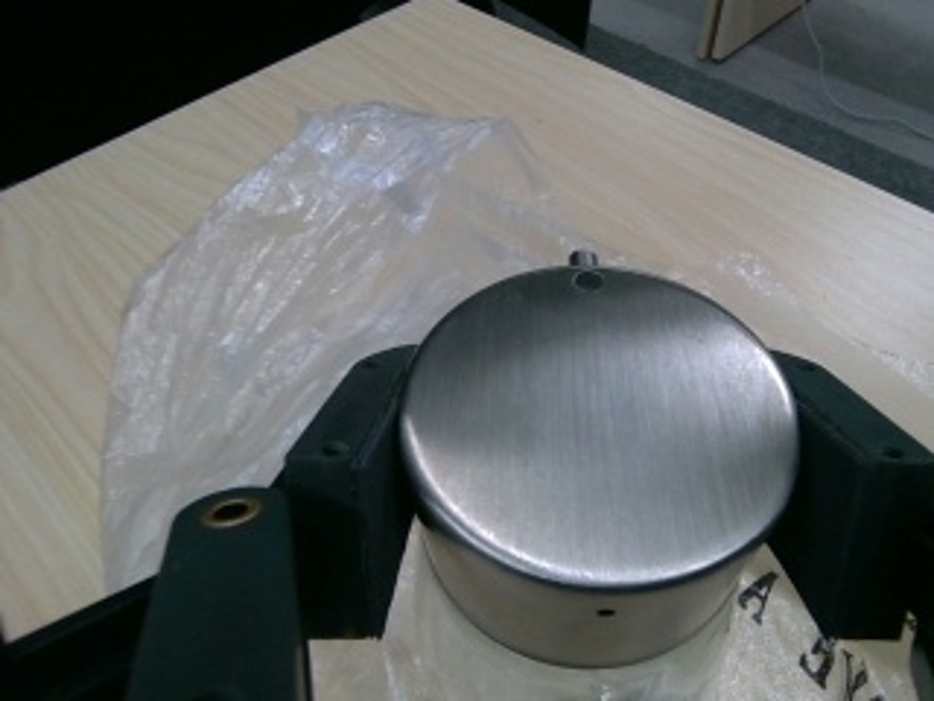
the brushed silver metal cap at <599, 410>, width 43 mm
Along the viewing direction, how far away is the brushed silver metal cap at <599, 410>? 75 mm
